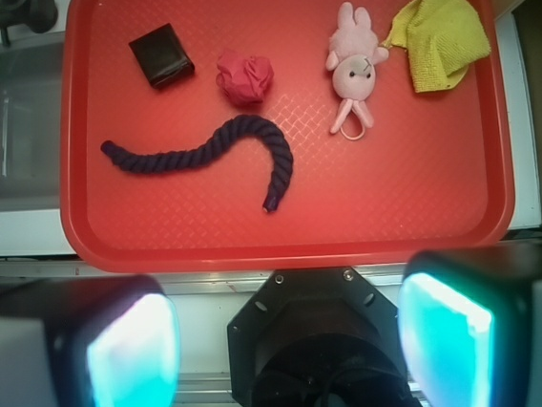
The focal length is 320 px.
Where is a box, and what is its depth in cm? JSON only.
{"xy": [161, 55], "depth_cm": 27.3}
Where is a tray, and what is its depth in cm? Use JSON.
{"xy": [401, 191], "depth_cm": 29.1}
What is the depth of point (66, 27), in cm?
28.9
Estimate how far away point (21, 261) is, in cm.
30.1
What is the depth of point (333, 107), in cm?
29.3
